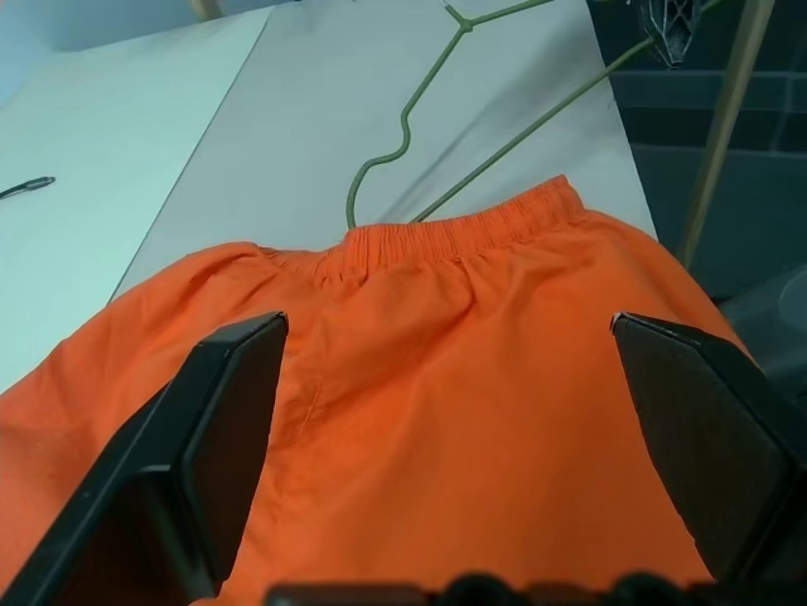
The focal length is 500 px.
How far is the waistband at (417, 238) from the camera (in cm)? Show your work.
True span ≈ 17.6 cm
Endpoints: (298, 269), (579, 198)
Span in pixels = √((579 − 298)² + (269 − 198)²) = 290 px
Distance = focal length × true span ÷ span in pixels = 500 × 17.6 ÷ 290 = 30.3 cm
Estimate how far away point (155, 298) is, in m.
0.32
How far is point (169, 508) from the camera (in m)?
0.06
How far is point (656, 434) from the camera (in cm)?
8.9
